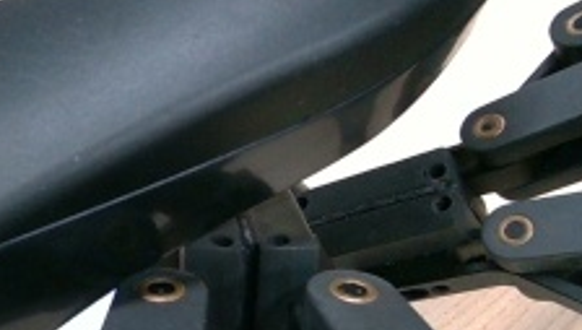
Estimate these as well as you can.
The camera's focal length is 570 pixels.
### In three-dimensional space, how far apart are the spot at 502,266 and the spot at 510,6? Roughly is fine. Spell it out.
Nineteen centimetres

### Which of the spot at 510,6 or the spot at 432,105 is the shorter distance from the camera?
The spot at 432,105

### Give me the depth of the spot at 388,48. Roughly is fine. Spell it out.
Seven centimetres

### Say the depth of the spot at 435,201. Roughly is fine. Spell it out.
Ten centimetres

### Between the spot at 302,152 and the spot at 344,216, what's closest to the camera?
The spot at 302,152

### How far away does the spot at 502,266 sit from the point where this was shot? Roughly is fine. Spell it out.
Nine centimetres

